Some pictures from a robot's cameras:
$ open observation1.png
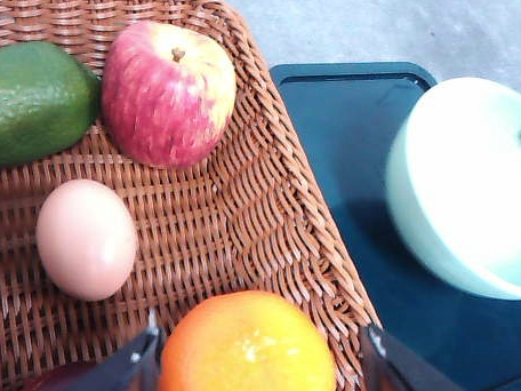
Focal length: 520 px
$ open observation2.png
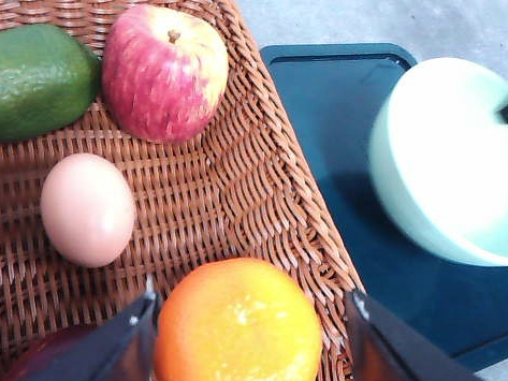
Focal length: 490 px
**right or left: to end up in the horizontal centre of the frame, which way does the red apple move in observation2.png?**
Right

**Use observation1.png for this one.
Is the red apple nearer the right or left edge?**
Left

